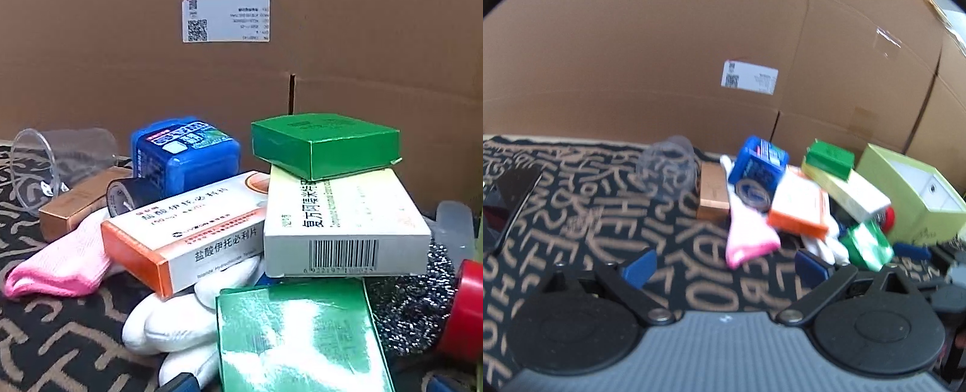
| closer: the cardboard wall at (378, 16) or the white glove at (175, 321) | white glove |
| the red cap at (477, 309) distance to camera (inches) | 6.3 |
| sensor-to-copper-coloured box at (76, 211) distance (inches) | 10.7 |
